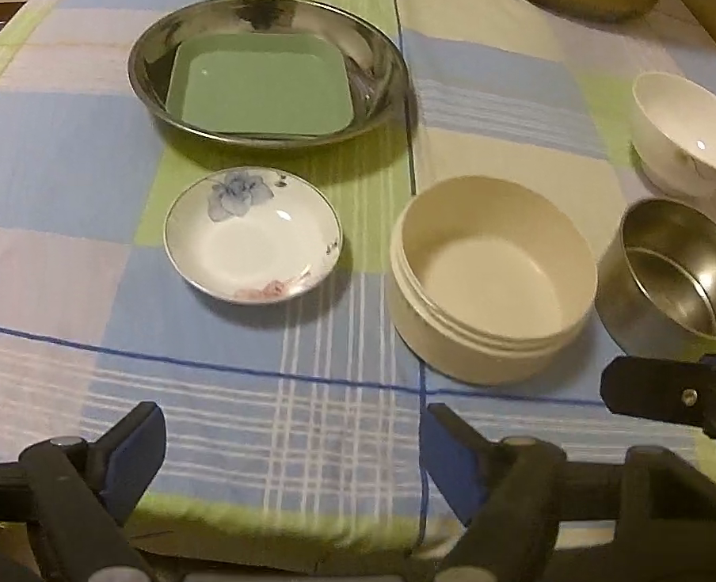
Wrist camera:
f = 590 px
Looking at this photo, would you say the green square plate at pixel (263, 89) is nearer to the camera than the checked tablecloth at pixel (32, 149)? nope
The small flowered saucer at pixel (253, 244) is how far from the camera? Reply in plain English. 34.8 cm from the camera.
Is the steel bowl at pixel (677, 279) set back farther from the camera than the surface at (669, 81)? nope
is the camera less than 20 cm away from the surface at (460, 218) nope
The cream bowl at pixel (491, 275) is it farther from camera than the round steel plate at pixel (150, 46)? nope
